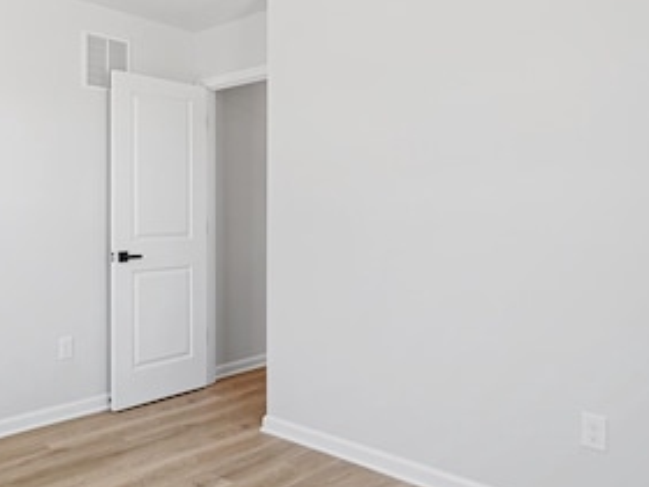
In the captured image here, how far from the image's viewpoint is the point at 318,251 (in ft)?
10.7

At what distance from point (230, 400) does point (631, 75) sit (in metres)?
2.83

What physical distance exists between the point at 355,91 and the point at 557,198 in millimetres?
1054

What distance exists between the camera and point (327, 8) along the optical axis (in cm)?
315

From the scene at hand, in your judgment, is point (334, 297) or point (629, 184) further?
point (334, 297)

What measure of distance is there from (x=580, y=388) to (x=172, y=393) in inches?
96.0

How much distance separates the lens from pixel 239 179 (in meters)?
4.76

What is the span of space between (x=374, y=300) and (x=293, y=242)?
56 centimetres

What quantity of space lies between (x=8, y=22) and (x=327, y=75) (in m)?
1.78

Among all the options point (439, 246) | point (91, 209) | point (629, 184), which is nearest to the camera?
point (629, 184)

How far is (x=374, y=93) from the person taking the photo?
9.98 feet

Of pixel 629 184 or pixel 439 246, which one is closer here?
pixel 629 184

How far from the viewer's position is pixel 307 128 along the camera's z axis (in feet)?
10.7

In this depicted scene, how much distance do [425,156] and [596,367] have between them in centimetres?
107

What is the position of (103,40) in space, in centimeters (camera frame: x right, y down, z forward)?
(-138, -127, 355)

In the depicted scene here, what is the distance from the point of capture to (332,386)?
3249 millimetres

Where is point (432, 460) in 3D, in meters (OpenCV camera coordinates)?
(0.44, 0.95, 2.95)

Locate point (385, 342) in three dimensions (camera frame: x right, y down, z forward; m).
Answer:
(0.25, 0.46, 3.07)

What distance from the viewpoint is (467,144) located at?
2.80 metres

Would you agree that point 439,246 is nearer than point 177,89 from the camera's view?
Yes

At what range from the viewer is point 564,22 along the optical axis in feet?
8.35

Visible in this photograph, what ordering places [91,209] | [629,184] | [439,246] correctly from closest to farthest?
[629,184] < [439,246] < [91,209]

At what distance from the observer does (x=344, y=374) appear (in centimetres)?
321
